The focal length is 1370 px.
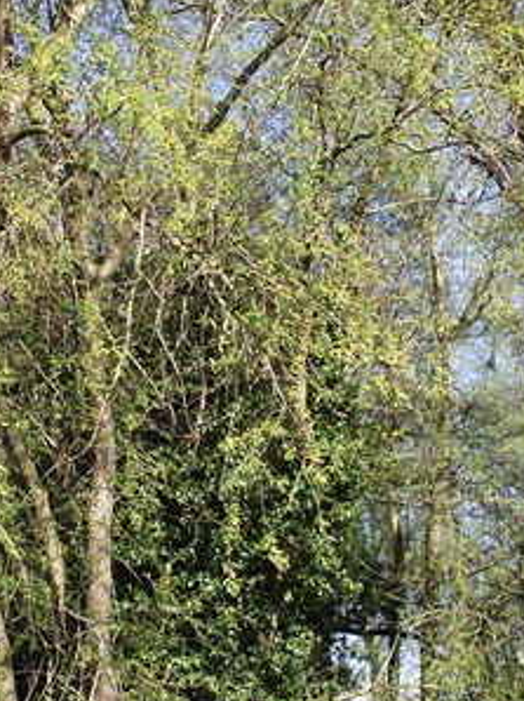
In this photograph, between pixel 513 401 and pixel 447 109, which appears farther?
pixel 513 401

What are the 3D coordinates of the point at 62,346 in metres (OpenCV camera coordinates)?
(-1.47, -0.03, 9.98)

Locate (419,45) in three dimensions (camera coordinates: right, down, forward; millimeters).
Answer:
(1014, -1964, 8867)

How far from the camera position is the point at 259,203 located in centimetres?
999

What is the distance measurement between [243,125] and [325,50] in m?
1.04

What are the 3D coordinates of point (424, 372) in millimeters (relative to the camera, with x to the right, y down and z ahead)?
(1512, 209, 12838)

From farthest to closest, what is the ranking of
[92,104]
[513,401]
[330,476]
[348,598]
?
1. [513,401]
2. [348,598]
3. [330,476]
4. [92,104]

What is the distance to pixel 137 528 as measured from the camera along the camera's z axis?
11.0 meters

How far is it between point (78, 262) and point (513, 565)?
25.5 ft

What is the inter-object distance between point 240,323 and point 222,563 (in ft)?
11.7

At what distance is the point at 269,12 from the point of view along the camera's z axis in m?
10.3

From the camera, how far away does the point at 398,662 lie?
14.2 m

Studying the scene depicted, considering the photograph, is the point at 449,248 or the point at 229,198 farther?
the point at 449,248

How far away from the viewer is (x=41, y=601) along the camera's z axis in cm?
973

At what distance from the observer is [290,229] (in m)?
9.44

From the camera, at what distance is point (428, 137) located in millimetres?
10251

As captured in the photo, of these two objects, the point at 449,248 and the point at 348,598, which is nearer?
the point at 449,248

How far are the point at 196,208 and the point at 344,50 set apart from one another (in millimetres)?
2110

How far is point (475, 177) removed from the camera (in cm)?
1138

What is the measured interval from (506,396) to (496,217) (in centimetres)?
611

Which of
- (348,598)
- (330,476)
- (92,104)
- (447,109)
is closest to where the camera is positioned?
(92,104)

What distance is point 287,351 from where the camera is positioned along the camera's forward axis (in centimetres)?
949

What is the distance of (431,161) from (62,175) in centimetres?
297
